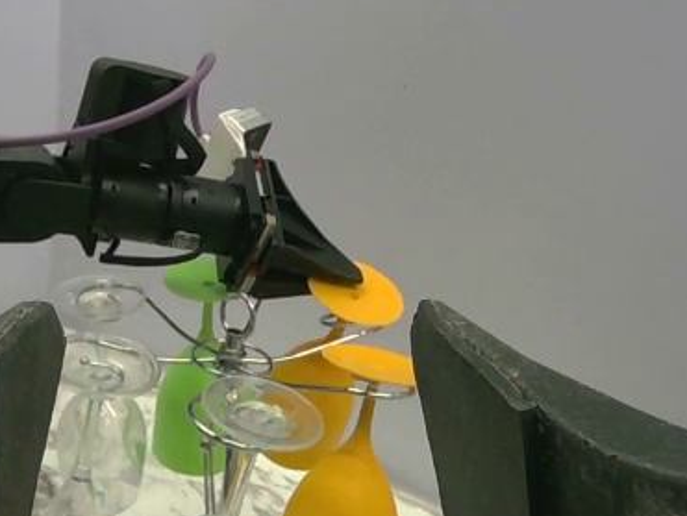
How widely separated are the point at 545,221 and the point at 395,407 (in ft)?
1.005

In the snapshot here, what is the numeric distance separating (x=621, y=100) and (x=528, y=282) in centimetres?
21.1

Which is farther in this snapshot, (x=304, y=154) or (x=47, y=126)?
(x=47, y=126)

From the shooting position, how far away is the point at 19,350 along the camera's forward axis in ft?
0.387

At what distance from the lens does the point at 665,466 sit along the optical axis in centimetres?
6.8

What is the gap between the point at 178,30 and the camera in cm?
94.9

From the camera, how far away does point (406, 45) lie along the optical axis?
81.3cm

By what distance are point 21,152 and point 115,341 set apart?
13.6 centimetres

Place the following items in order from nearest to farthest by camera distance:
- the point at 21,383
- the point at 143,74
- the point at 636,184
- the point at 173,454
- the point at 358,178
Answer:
1. the point at 21,383
2. the point at 143,74
3. the point at 173,454
4. the point at 636,184
5. the point at 358,178

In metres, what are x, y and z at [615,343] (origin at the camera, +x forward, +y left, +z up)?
(0.793, -0.281, -0.087)

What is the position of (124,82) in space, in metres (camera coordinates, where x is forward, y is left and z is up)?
(0.446, 0.139, 0.112)

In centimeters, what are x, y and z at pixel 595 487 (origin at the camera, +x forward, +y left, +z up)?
(7.1, -2.3, -2.1)

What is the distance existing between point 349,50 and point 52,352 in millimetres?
756

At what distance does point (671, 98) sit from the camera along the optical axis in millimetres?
713

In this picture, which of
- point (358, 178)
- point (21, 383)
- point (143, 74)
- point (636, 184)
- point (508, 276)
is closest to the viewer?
point (21, 383)

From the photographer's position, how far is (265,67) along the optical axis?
0.899 metres

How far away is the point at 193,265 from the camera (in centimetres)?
60.0

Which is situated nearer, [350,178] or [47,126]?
[350,178]

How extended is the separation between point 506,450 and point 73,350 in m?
0.386

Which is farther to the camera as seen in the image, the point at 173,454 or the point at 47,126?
the point at 47,126

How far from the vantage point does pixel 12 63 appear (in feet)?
3.235

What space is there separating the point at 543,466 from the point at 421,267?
790mm

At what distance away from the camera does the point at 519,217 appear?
0.804 m
